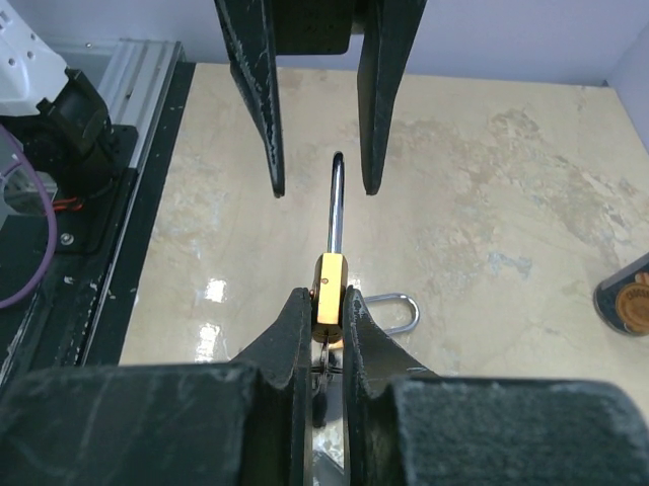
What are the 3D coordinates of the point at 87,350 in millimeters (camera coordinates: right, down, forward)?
(-253, 105, 408)

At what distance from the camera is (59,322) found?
1.359 ft

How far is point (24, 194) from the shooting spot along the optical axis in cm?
48.6

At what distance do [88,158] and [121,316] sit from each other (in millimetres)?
178

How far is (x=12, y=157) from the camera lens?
50.5 centimetres

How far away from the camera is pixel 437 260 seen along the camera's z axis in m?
0.485

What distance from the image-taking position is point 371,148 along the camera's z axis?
16.4 cm

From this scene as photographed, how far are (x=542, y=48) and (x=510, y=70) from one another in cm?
5.4

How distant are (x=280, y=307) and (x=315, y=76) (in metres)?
0.394

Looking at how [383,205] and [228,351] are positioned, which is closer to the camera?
[228,351]

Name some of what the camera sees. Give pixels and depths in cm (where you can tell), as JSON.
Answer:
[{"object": "key", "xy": [322, 369]}, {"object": "brass padlock", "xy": [328, 282], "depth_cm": 13.7}]

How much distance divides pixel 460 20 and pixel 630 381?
537mm

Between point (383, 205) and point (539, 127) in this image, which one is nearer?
point (383, 205)

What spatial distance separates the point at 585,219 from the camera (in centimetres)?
53.1

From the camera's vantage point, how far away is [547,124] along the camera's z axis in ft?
2.026

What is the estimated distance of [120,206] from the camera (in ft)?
1.592

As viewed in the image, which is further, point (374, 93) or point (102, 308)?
point (102, 308)

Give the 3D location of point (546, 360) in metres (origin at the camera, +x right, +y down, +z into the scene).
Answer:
(0.233, 0.122, 0.431)
